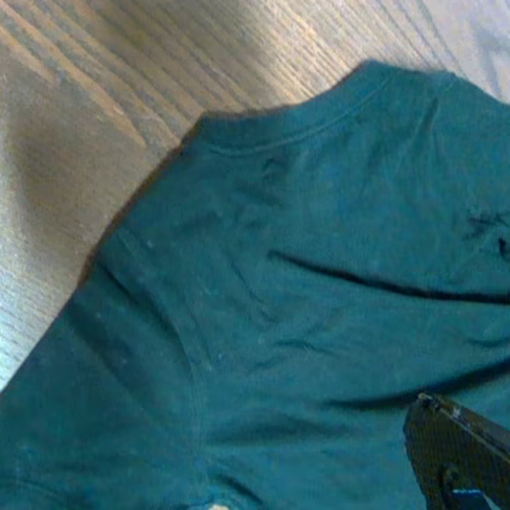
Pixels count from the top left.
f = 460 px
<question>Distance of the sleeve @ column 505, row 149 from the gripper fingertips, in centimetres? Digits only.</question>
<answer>44.3</answer>
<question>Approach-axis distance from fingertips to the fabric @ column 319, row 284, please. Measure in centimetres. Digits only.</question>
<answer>21.7</answer>
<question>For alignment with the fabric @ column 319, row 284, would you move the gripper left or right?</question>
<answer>right</answer>
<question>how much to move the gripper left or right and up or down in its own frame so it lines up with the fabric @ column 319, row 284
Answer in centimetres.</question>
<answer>right 9.2, down 9.2</answer>
